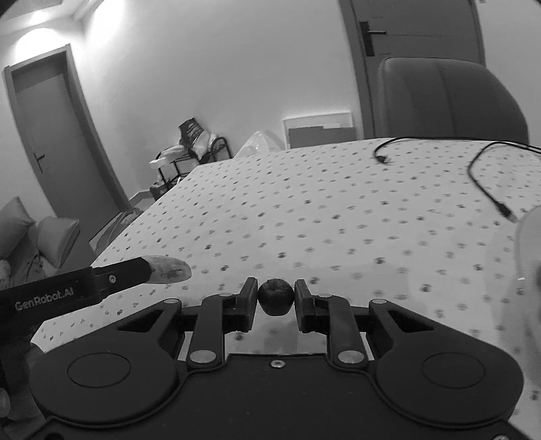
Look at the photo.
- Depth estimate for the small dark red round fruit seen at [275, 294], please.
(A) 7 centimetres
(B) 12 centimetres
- B
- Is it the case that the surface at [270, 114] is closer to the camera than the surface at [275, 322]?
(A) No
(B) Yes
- A
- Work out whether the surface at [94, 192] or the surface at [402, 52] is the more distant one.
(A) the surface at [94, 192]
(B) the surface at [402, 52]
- A
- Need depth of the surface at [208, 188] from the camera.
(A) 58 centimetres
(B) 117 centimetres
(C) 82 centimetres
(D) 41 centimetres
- D
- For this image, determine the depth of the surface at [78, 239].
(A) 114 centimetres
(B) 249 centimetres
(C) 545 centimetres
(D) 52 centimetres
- A
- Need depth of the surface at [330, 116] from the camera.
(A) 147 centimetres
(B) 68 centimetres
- A
